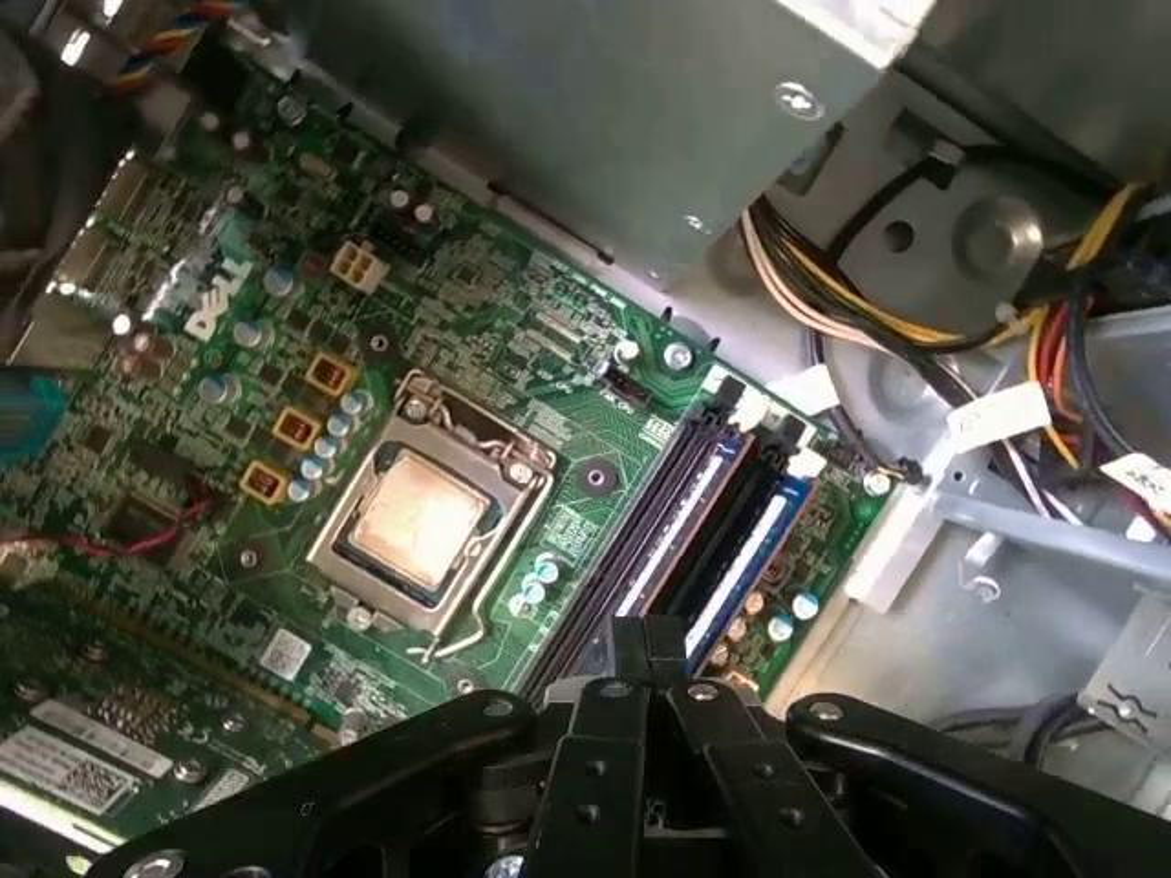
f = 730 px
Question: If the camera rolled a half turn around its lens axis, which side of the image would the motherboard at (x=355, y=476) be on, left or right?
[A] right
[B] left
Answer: [A] right

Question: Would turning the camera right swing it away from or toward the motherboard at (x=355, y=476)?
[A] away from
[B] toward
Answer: [A] away from

